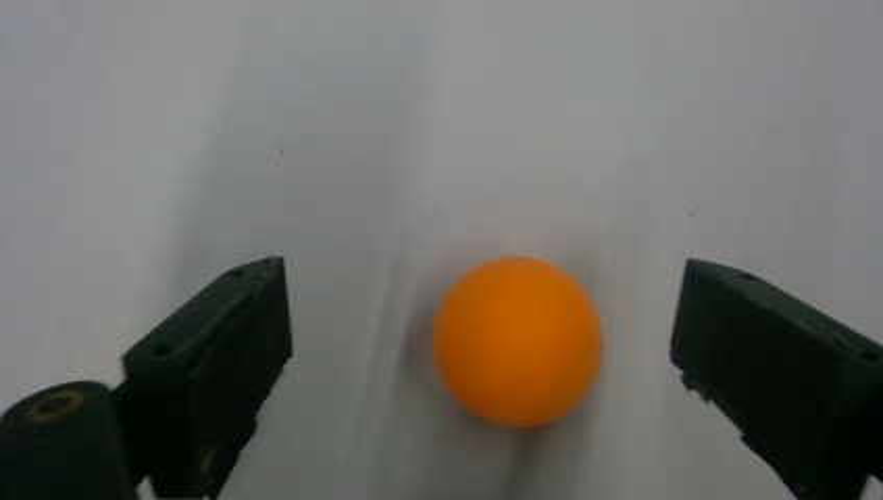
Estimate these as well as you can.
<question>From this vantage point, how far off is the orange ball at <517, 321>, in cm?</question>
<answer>9.7 cm</answer>
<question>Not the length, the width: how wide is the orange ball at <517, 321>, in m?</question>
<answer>0.038 m</answer>
